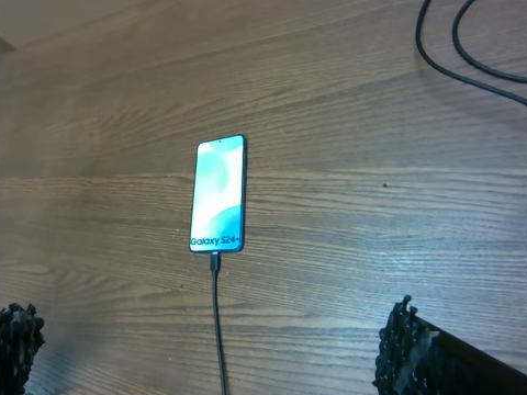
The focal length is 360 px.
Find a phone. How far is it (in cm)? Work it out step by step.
Location: (220, 168)
Edges: (216, 250), (220, 138)
Size in the image = √((220 - 216)² + (250 - 138)²) = 112 px
Real size ≈ 15.6 cm
Depth = focal length × real size / size in the image = 360 × 15.6 / 112 = 50.1 cm
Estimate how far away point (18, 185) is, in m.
0.73
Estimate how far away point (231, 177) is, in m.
0.47
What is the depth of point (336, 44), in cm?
46.6
